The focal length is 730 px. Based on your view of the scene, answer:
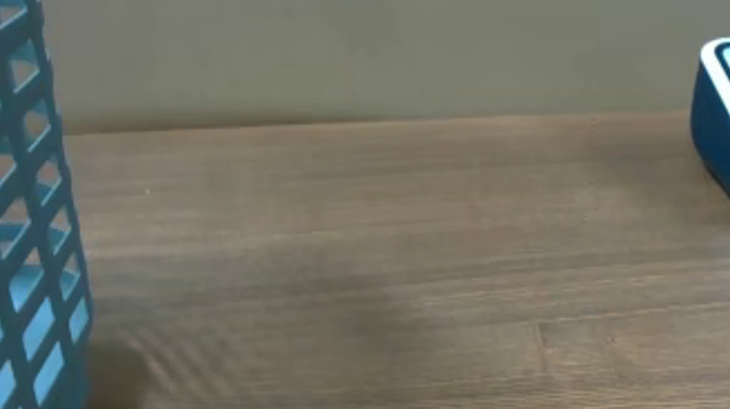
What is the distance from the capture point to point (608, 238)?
44.0 centimetres

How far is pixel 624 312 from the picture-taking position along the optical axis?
376 millimetres

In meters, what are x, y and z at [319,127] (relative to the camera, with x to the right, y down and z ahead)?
(-0.036, -0.065, 0.622)

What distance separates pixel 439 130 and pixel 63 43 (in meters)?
0.314

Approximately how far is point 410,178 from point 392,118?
116mm

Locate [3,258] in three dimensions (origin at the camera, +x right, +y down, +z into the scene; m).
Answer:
(-0.129, 0.020, 0.278)

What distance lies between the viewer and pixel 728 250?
16.47 inches

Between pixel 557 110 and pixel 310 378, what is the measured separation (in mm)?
368

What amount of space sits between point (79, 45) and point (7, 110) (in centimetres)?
37.2

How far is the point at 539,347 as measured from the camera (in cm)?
36.0

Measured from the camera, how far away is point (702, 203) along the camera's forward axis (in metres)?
0.468

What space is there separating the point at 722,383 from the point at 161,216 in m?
0.366

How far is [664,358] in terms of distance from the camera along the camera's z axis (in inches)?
13.48

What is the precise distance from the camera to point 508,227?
46.0 cm

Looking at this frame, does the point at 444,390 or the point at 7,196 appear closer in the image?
the point at 7,196

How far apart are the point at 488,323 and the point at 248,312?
132 millimetres

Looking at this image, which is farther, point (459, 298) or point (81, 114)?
point (81, 114)

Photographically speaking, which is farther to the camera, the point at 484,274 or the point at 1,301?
the point at 484,274

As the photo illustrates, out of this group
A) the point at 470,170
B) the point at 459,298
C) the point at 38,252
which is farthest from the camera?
the point at 470,170

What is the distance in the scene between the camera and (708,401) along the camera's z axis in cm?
31.6

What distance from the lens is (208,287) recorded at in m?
0.432

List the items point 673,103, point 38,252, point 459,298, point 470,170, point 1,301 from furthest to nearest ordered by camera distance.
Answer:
point 673,103 → point 470,170 → point 459,298 → point 38,252 → point 1,301

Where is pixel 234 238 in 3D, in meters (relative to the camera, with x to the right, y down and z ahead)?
(-0.081, 0.022, 0.477)
